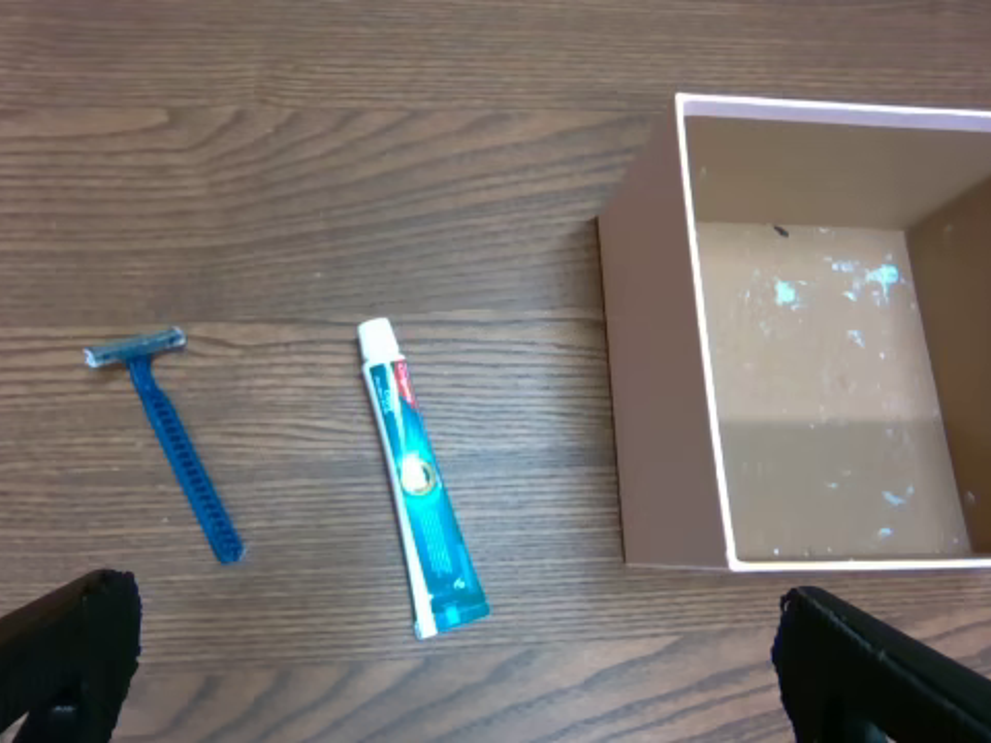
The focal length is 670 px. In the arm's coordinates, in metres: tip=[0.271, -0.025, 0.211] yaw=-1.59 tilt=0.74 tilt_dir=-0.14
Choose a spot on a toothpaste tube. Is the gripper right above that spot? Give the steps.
Toothpaste tube: at (449, 599)
Spot straight below the gripper: (396, 579)
Error right in the image ≈ 0.023 m
Error up in the image ≈ -0.009 m
Image right, in the arm's axes = (cos(yaw), sin(yaw)) = (cos(-1.59), sin(-1.59)) = (-0.019, -1.000)
Image up, in the arm's axes = (-sin(yaw), cos(yaw)) = (1.000, -0.019)
Move = error right * image right + error up * image up = 0.023 * (-0.019, -1.000) + (-0.009) * (1.000, -0.019) = (-0.009, -0.023) m
New position = tip + move = (0.271, -0.025) + (-0.009, -0.023) = (0.262, -0.048) m
Distance to move = sqrt((-0.009)^2 + (-0.023)^2) = 0.025 m
Lined up (within 0.02 m)? 0.025 >= 0.02, so no
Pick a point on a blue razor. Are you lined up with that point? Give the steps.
Blue razor: at (133, 349)
Spot straight below the gripper: (396, 579)
Error right in the image ≈ -0.123 m
Error up in the image ≈ 0.099 m
Image right, in the arm's axes = (cos(yaw), sin(yaw)) = (cos(-1.59), sin(-1.59)) = (-0.019, -1.000)
Image up, in the arm's axes = (-sin(yaw), cos(yaw)) = (1.000, -0.019)
Move = error right * image right + error up * image up = -0.123 * (-0.019, -1.000) + 0.099 * (1.000, -0.019) = (0.101, 0.121) m
New position = tip + move = (0.271, -0.025) + (0.101, 0.121) = (0.372, 0.096) m
Distance to move = sqrt(0.101^2 + 0.121^2) = 0.158 m
Lined up (within 0.02 m)? 0.158 >= 0.02, so no
